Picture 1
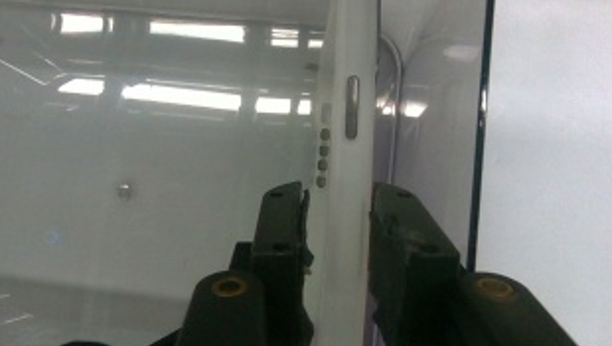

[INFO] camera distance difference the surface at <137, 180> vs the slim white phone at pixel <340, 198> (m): 0.10
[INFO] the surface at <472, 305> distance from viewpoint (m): 0.07
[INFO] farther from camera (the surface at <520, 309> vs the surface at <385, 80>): surface at <385, 80>
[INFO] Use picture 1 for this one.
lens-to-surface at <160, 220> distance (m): 0.18
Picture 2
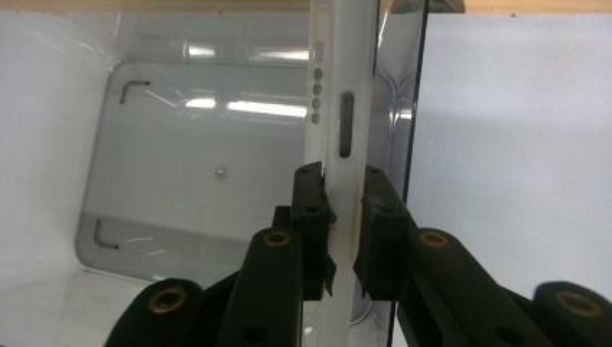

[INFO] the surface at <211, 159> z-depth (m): 0.22
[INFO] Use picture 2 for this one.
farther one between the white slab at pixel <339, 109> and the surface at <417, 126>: surface at <417, 126>
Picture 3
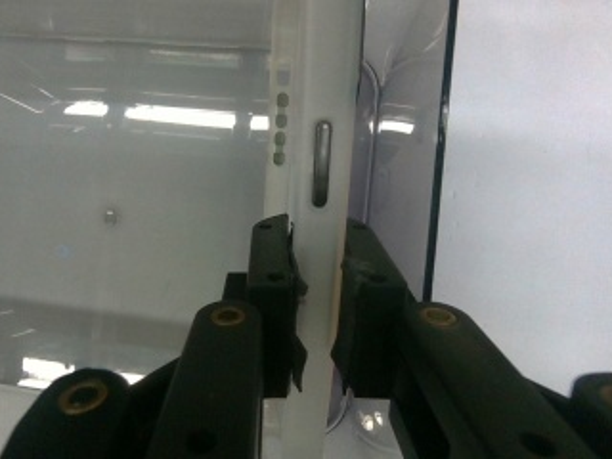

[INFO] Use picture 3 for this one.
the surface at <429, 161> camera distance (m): 0.18
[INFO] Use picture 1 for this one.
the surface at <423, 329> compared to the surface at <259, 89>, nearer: surface at <423, 329>
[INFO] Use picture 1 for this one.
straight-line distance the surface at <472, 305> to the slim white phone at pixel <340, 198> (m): 0.03
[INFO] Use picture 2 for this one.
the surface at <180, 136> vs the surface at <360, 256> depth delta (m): 0.15
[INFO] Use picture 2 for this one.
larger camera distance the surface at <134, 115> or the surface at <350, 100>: surface at <134, 115>
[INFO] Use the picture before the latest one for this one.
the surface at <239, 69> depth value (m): 0.23
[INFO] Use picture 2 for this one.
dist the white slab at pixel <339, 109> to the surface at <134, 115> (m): 0.22
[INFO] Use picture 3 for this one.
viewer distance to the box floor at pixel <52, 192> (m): 0.18
